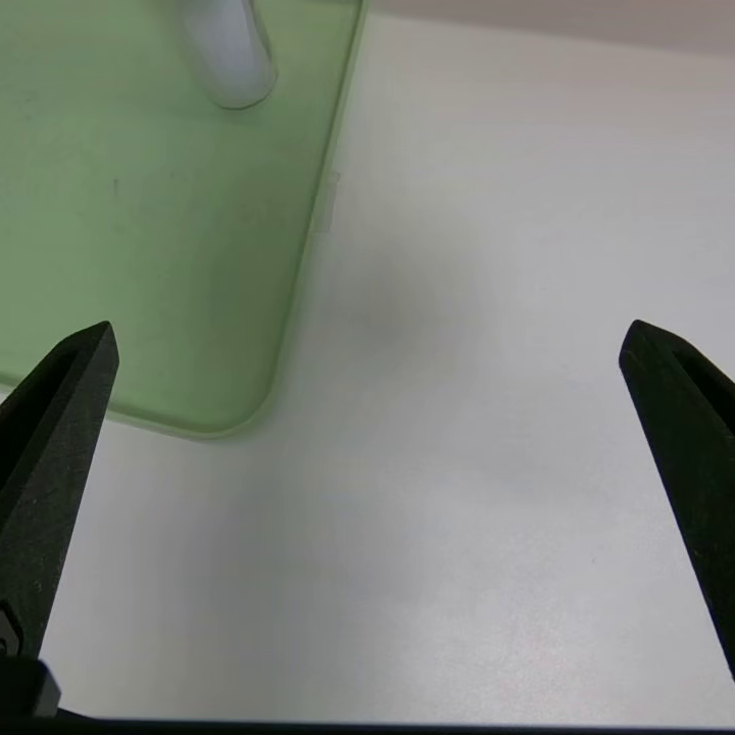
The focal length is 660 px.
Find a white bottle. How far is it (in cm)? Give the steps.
Pixel: (238, 49)
Opposite edges: (192, 59), (265, 36)
Size in pixels = sqrt((265 - 192)^2 + (59 - 36)^2) = 77 px
Actual size: about 3.5 cm
Distance = focal length * actual size / size in pixels = 660 * 3.5 / 77 = 30.0 cm
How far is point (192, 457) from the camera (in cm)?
32.0
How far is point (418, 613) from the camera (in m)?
0.298
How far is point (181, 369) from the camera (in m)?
0.324
